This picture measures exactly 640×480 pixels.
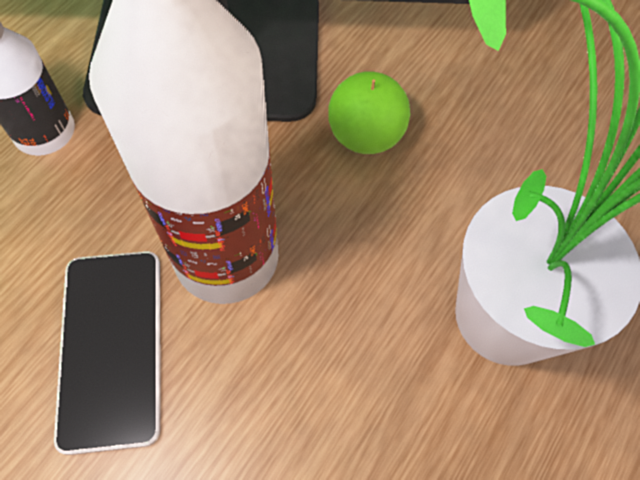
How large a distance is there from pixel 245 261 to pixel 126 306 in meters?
0.117

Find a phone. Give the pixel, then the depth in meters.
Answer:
(109, 354), 0.491 meters

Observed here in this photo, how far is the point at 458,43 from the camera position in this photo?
2.120ft

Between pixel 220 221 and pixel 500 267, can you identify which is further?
pixel 500 267

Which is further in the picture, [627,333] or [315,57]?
[315,57]

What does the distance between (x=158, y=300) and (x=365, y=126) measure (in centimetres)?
22.2

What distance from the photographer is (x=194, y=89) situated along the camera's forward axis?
299mm

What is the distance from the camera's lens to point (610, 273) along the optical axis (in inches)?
16.60

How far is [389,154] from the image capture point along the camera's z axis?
23.07 inches

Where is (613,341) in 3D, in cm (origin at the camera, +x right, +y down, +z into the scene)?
(23.6, 8.1, 51.3)

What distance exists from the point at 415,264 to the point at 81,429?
0.290m

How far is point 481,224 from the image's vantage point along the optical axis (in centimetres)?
43.6

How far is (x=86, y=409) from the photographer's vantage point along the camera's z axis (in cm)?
47.2

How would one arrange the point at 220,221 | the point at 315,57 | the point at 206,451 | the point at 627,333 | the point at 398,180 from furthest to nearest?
1. the point at 315,57
2. the point at 398,180
3. the point at 627,333
4. the point at 206,451
5. the point at 220,221

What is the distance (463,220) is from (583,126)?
0.160 meters

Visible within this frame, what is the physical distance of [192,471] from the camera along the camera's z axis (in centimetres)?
46.3

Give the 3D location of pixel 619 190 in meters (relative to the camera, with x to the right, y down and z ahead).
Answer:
(0.154, -0.025, 0.328)

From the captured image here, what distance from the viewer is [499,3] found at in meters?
0.197
